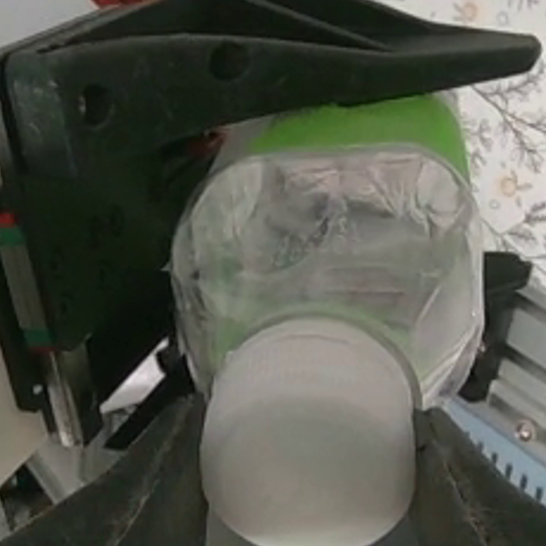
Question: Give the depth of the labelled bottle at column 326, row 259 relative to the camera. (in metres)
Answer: 0.168 m

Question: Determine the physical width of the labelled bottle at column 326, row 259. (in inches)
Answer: 2.3 in

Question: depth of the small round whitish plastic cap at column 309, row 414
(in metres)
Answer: 0.134 m

